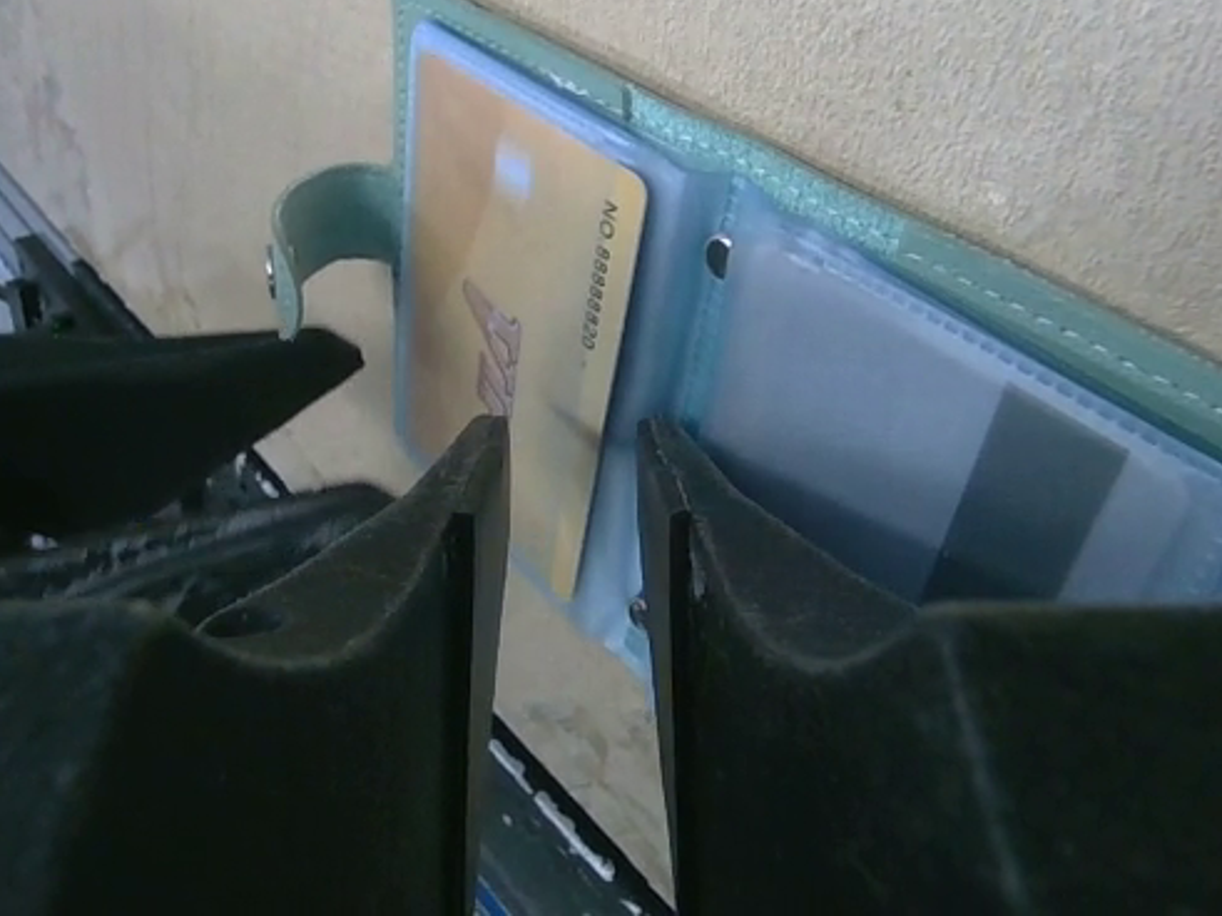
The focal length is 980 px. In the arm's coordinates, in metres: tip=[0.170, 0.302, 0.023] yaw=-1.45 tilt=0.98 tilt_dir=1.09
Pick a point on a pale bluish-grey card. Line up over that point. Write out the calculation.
Pale bluish-grey card: at (964, 444)
Going straight down, the gripper lands at: (603, 423)
Error right in the picture: about 0.058 m
Error up in the picture: about 0.021 m, after correcting for the viewing angle (in raw pixels, the point is below the landing spot)
Picture right, in the arm's axes = (cos(yaw), sin(yaw)) = (cos(-1.45), sin(-1.45)) = (0.121, -0.993)
Picture up, in the arm's axes = (-sin(yaw), cos(yaw)) = (0.993, 0.121)
Move = error right * picture right + error up * picture up = 0.058 * (0.121, -0.993) + 0.021 * (0.993, 0.121) = (0.028, -0.055) m
New position = tip + move = (0.170, 0.302) + (0.028, -0.055) = (0.198, 0.247) m
Length of the move = sqrt(0.028^2 + (-0.055)^2) = 0.062 m
Already lined up (within 0.02 m)? 0.062 >= 0.02, so no
